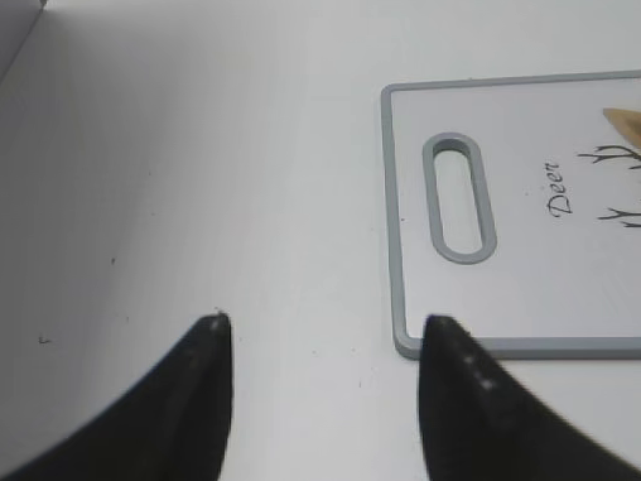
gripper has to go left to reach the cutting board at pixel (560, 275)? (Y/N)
N
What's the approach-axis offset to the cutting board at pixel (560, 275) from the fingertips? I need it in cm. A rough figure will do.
23cm
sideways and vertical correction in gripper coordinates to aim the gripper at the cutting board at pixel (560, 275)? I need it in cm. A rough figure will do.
right by 14cm; down by 10cm
